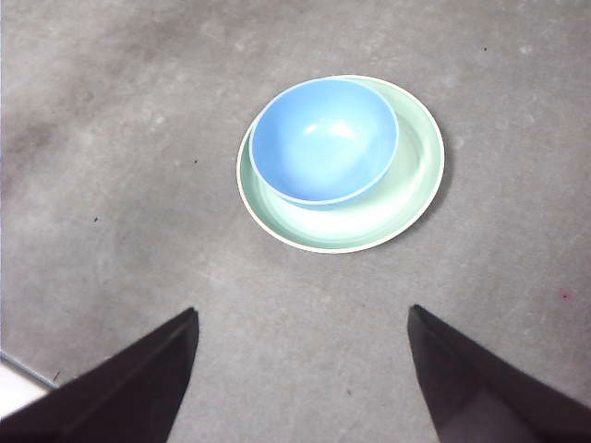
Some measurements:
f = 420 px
Input: How far is the plate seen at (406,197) beyond where the jaws currently end, along the gripper axis?
Output: 0.273 metres
Input: Figure out whether the plate lies left or right of the hand.
Output: right
